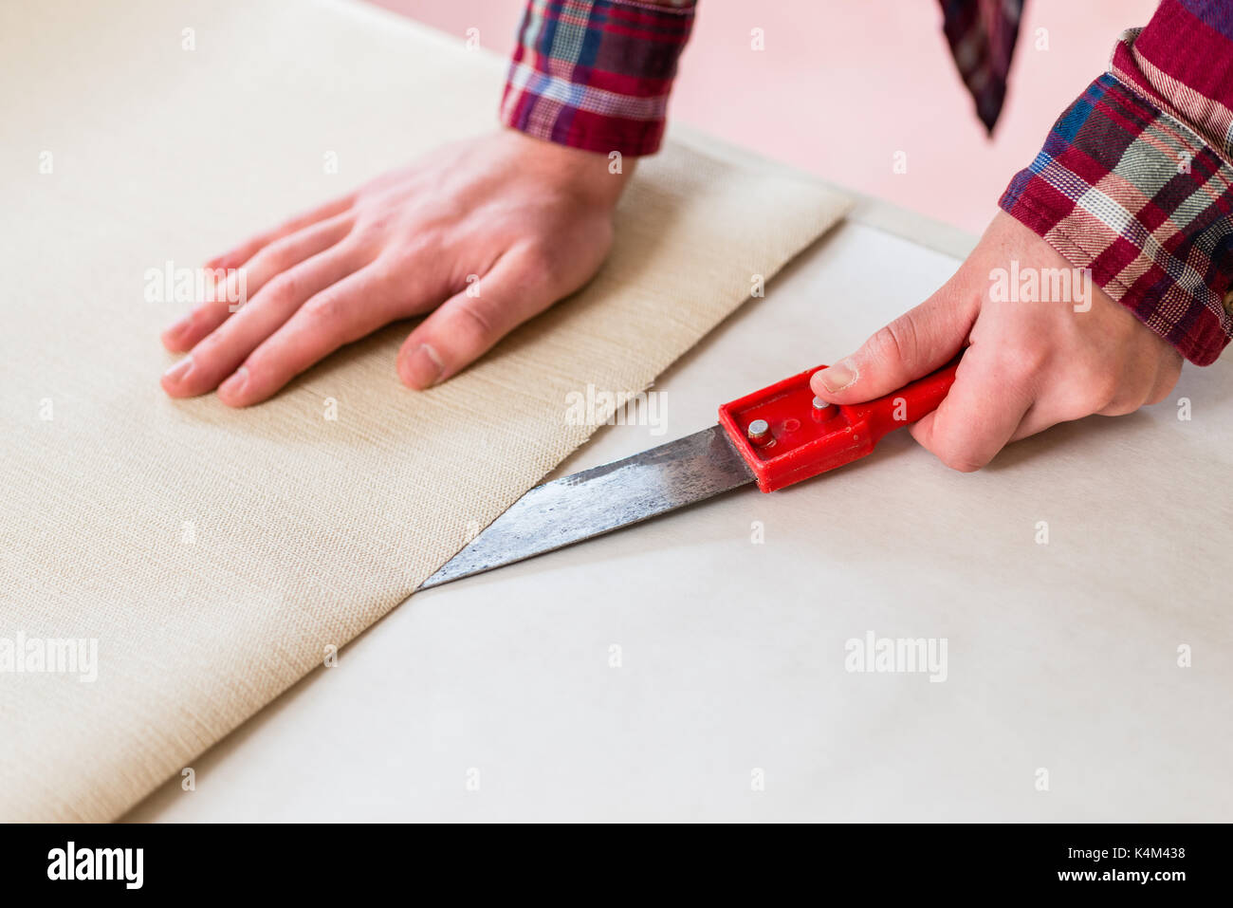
Prompt: gripper aperture needed for the red plastic knife handle at (820, 428)?
Response: Approximately 0.032 m.

Prompt: gripper aperture needed for the metal knife blade at (602, 502)?
Response: Approximately 0.021 m.

Prompt: How long is the metal knife blade at (602, 502), measured along its longest visible side?
Response: It comes to about 0.110 m.

Prompt: How far from the camera would you say the metal knife blade at (602, 502) is?
Response: Looks like 0.490 m.

